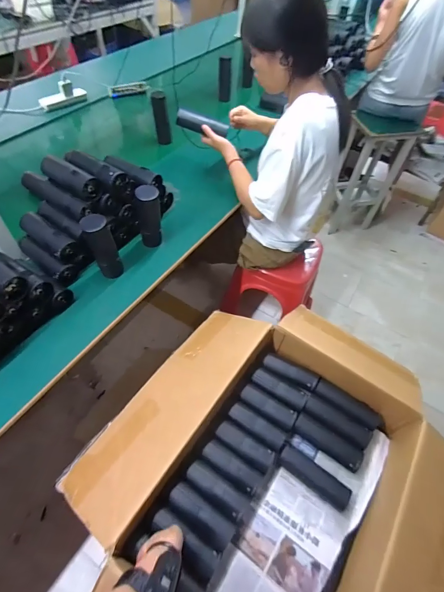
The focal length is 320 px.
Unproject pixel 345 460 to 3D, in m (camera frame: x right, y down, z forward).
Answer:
(0.278, 0.371, 0.732)

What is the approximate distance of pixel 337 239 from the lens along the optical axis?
2.070 metres

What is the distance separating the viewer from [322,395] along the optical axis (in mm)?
811

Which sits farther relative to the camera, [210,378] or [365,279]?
[365,279]

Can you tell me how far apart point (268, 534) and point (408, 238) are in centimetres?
180.2

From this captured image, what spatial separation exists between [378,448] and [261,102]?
1.349 metres

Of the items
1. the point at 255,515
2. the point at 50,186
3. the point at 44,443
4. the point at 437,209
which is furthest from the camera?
the point at 437,209

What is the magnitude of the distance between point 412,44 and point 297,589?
190.4 centimetres

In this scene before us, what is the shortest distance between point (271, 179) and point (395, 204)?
1.767 meters

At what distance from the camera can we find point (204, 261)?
1582 millimetres

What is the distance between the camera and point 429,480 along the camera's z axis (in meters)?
0.666

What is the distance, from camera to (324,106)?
0.815 m

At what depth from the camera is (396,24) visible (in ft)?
4.420

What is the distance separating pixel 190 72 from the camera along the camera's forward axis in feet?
4.620

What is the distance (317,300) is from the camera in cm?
179.1

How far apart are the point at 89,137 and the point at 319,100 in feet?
3.733

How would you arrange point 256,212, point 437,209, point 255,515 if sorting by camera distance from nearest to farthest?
point 255,515
point 256,212
point 437,209

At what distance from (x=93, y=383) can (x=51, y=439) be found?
0.247m

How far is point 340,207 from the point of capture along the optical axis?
1.921 m

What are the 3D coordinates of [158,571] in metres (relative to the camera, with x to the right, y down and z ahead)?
(-0.080, 0.349, 0.409)

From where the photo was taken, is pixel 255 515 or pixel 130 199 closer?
pixel 255 515

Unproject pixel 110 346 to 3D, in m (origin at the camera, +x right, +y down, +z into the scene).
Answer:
(-0.496, 0.223, 1.436)
